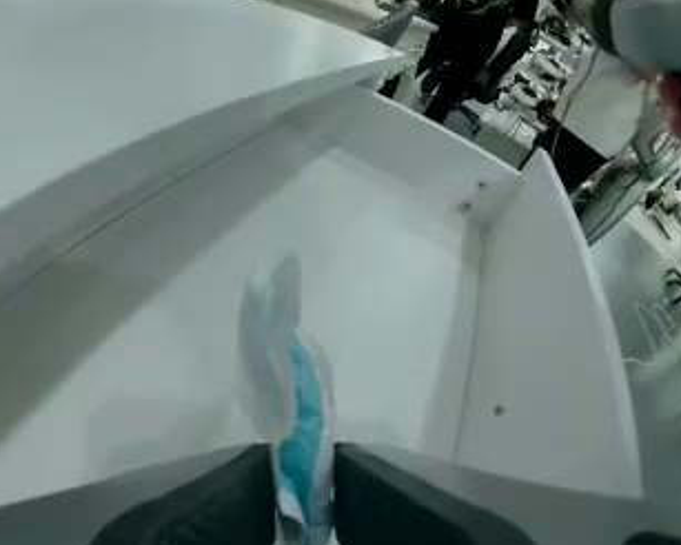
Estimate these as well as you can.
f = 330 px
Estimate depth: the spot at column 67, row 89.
3.4 inches

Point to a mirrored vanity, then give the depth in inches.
No mirrored vanity in view

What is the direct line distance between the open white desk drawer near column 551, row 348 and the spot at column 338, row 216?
8.3 inches

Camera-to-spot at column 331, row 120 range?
15.3 inches

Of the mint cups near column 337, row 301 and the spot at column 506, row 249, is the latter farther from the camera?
Mint cups not visible

